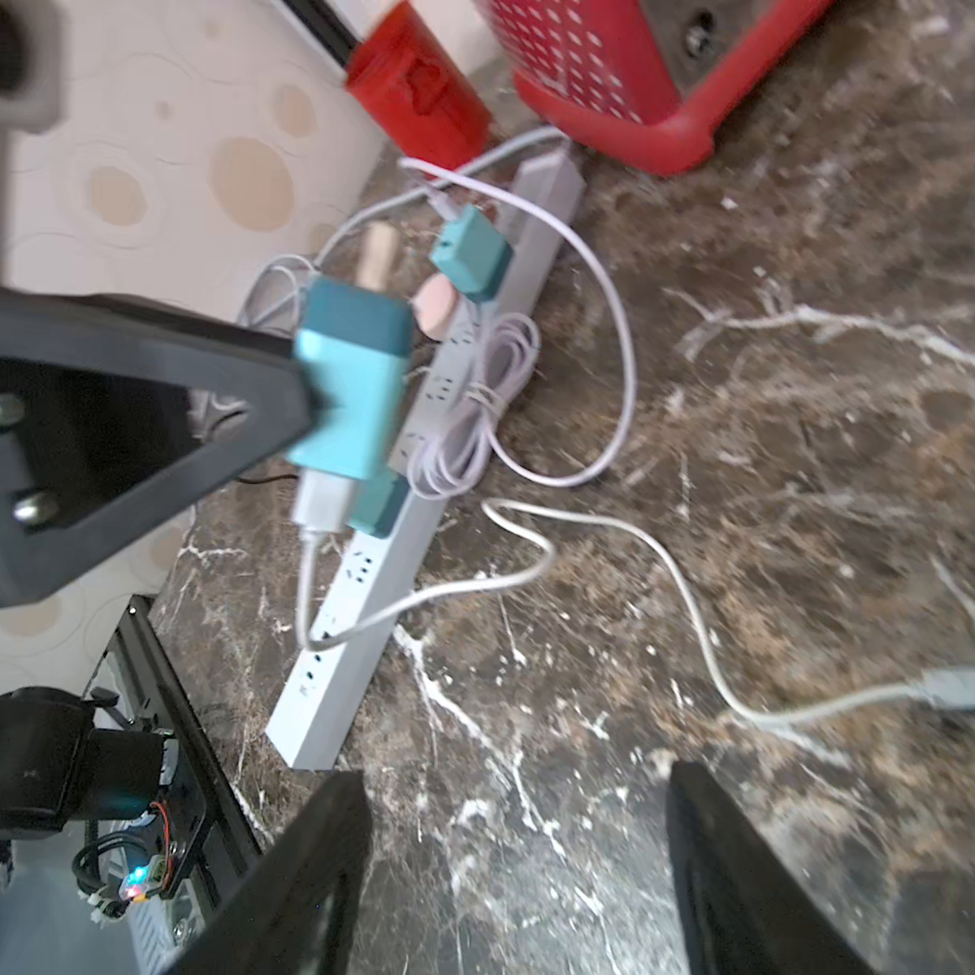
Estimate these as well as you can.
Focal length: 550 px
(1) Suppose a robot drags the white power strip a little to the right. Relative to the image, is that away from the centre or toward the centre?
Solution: toward the centre
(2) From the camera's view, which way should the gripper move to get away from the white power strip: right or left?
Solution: right
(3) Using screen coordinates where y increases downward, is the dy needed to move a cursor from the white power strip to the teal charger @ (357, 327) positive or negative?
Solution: negative
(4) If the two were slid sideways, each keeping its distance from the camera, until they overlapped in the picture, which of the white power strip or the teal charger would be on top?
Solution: the teal charger
